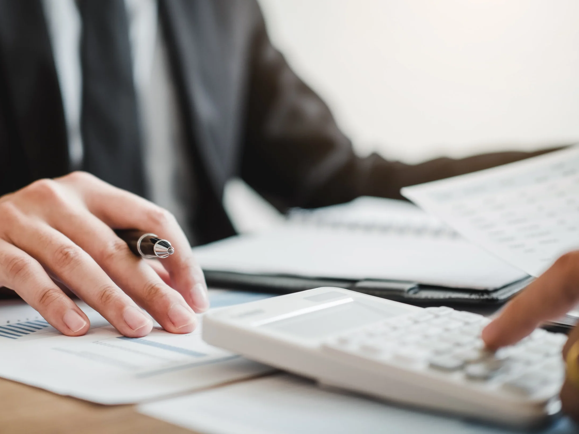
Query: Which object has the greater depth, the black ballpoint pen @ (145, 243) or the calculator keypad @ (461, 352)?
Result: The black ballpoint pen.
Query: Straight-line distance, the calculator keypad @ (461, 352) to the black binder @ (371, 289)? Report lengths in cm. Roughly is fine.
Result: 14 centimeters.
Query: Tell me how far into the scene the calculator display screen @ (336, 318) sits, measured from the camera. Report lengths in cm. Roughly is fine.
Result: 40 centimeters.
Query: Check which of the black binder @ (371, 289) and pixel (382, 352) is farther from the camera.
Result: The black binder @ (371, 289).
